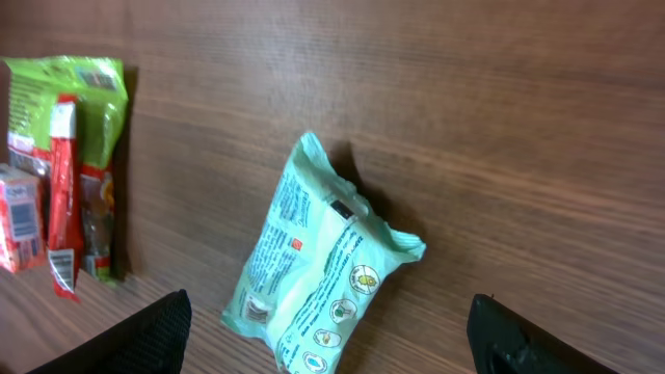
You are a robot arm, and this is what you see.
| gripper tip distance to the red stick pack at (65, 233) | 24 centimetres |
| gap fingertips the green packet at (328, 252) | 5 centimetres |
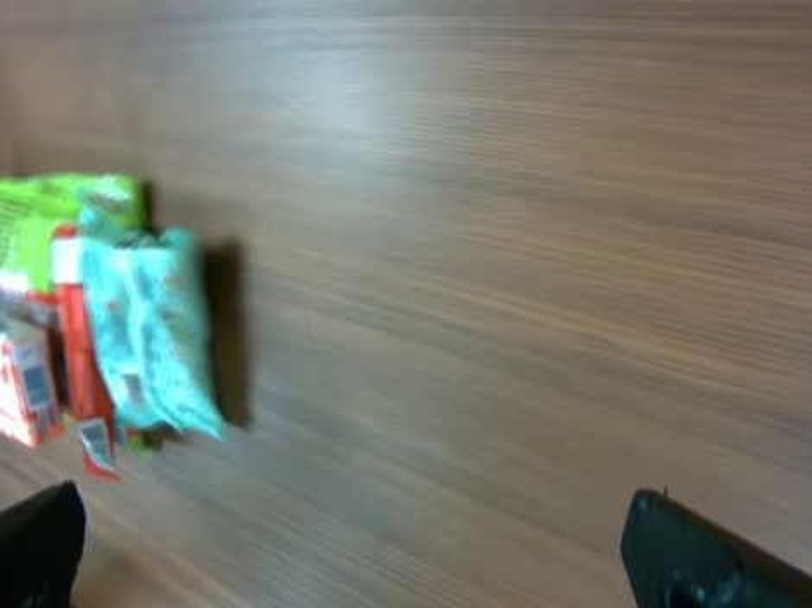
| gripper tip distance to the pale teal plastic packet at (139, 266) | 21 centimetres |
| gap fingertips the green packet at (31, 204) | 32 centimetres |
